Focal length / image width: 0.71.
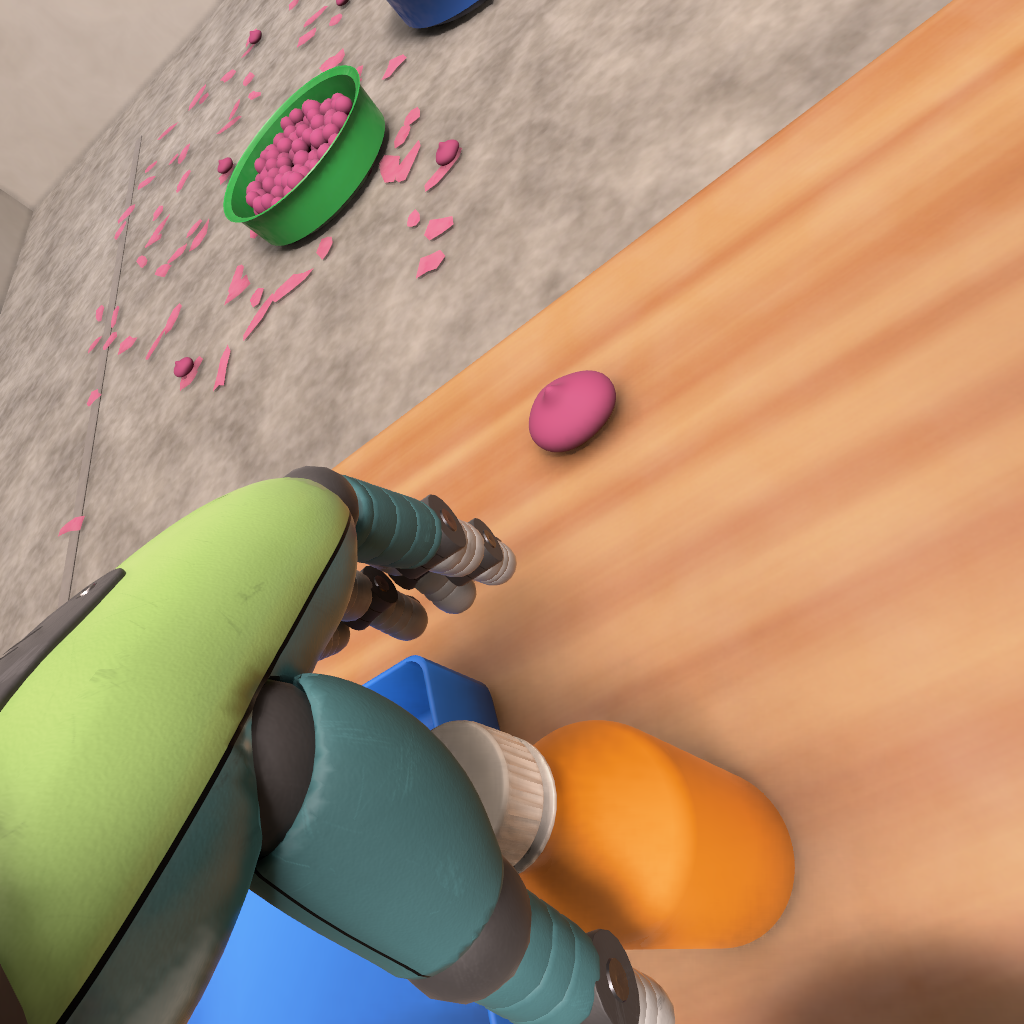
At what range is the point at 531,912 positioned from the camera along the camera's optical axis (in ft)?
0.387

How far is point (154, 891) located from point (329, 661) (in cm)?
35.7

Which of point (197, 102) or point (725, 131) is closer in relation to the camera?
point (725, 131)

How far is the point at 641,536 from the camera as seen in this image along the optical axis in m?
0.334

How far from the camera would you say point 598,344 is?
40.2cm

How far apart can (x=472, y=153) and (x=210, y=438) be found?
1.212 meters

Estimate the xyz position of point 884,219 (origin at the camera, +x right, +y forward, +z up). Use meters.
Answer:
(0.167, 0.332, 0.131)

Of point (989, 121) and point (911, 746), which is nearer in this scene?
point (911, 746)

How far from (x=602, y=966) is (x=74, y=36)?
6586 mm

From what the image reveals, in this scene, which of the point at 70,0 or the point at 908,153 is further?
the point at 70,0

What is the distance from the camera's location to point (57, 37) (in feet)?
16.358

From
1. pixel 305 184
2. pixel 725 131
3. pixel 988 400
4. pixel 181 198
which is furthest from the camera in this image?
pixel 181 198

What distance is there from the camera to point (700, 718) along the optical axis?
0.284 meters

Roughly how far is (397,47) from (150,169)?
213.6 cm

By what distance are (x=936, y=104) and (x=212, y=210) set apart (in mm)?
3579

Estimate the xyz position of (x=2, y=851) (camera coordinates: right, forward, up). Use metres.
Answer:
(-0.045, 0.065, -0.030)

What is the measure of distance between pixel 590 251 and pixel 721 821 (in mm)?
1663

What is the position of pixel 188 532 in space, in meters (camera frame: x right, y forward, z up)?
(-0.049, 0.113, -0.003)

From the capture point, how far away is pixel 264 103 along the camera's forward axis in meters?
3.579

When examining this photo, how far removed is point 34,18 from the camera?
4882mm

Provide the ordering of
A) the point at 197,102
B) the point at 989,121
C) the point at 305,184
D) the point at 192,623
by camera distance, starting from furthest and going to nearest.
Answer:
the point at 197,102
the point at 305,184
the point at 989,121
the point at 192,623

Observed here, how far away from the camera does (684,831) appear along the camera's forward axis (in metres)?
0.179

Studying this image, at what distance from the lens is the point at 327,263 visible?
245.7cm
